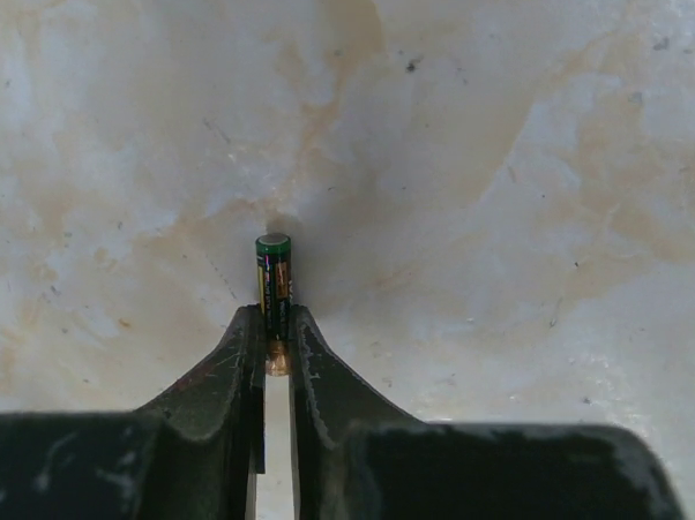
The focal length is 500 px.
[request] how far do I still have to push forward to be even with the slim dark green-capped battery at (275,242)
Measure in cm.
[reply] 0.9 centimeters.
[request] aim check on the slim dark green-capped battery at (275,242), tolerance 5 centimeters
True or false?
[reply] True.
